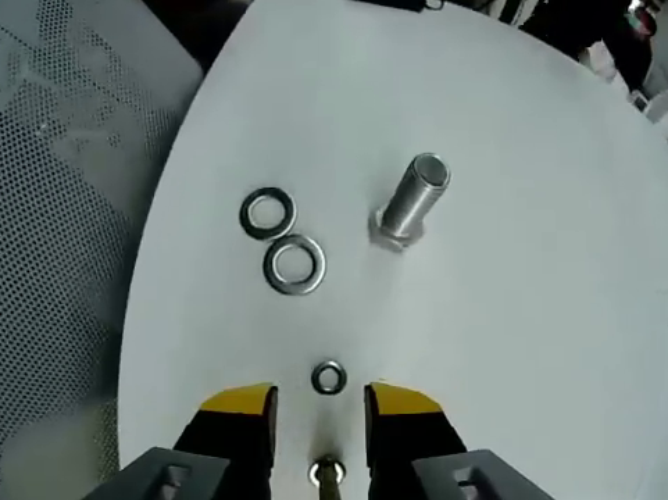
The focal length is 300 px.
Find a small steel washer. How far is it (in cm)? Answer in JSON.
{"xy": [270, 192], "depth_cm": 18.6}
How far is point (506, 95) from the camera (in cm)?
22.7
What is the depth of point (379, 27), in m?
0.256
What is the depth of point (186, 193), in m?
0.189
